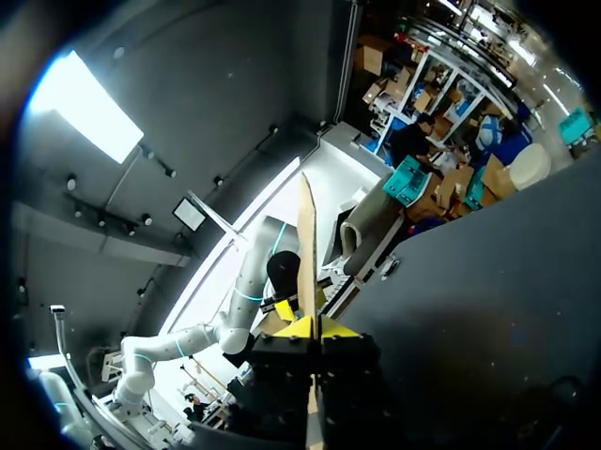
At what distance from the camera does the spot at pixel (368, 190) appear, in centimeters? Looks like 336.6 cm.
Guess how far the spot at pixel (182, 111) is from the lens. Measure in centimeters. Depth: 154.6 cm.
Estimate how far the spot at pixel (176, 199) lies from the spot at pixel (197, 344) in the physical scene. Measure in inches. Straight line: 108.5 in.
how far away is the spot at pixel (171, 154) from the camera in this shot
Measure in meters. The camera is 1.861 m from the spot at pixel (171, 154).
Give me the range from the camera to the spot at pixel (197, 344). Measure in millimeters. Approximately 534 mm.
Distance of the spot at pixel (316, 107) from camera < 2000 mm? No
